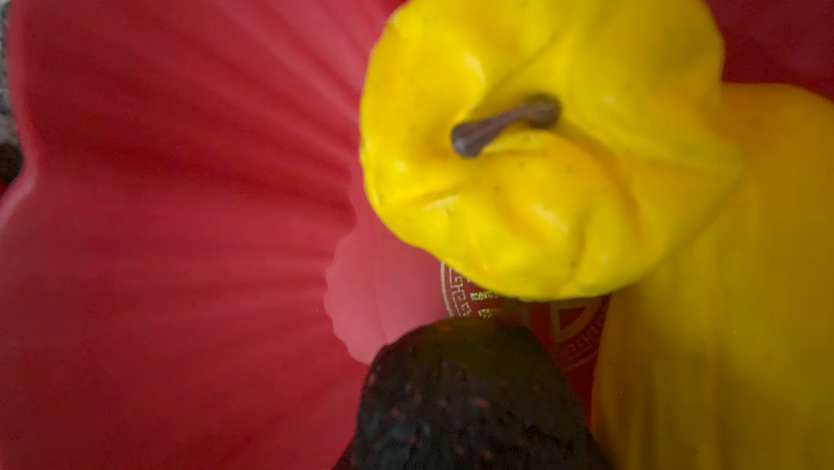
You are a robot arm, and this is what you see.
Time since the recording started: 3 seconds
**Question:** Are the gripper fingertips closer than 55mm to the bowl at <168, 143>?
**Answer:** no

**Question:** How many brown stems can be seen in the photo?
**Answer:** Just one

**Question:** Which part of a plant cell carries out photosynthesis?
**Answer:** The chloroplast

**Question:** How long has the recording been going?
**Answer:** The recording has been going for 3 seconds.

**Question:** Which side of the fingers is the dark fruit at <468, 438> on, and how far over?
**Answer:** 1mm right

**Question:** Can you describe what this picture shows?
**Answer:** A close-up view of two yellow produce-like items and a dark, bumpy one in a red, ribbed dish with a gold design in the middle.

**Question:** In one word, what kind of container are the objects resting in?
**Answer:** Bowl

